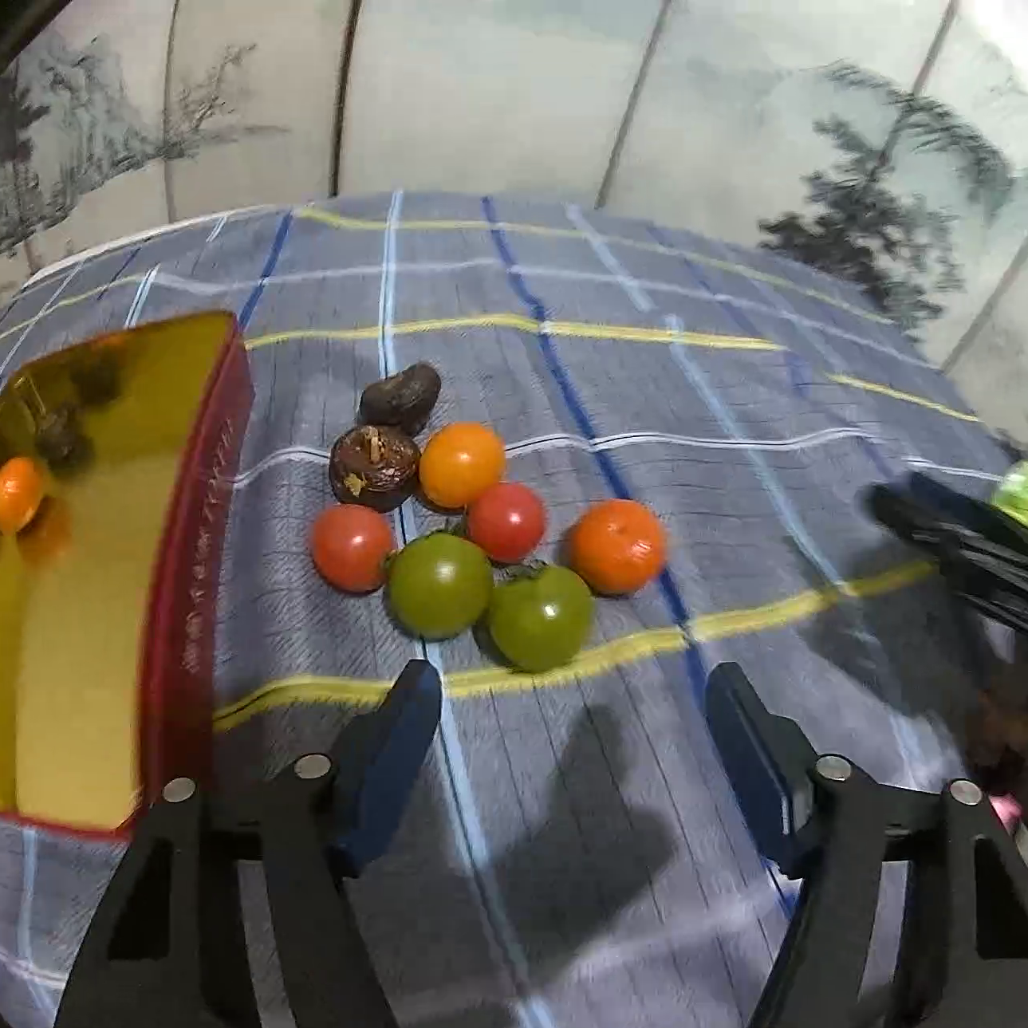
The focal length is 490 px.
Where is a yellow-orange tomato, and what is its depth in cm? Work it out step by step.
Location: (462, 465)
Edges: (423, 491), (495, 435)
Span in the image = sqrt((495 - 423)^2 + (491 - 435)^2) = 91 px
Physical span: about 3.7 cm
Depth = focal length * physical span / span in the image = 490 * 3.7 / 91 = 19.9 cm
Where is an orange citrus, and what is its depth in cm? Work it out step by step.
Location: (616, 545)
Edges: (584, 512), (653, 581)
Span in the image = sqrt((653 - 584)^2 + (581 - 512)^2) = 98 px
Physical span: about 3.8 cm
Depth = focal length * physical span / span in the image = 490 * 3.8 / 98 = 19.0 cm
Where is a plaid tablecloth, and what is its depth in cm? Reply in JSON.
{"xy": [730, 415], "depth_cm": 30.1}
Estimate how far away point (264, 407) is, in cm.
21.6
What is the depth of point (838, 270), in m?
0.824
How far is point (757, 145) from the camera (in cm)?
63.6
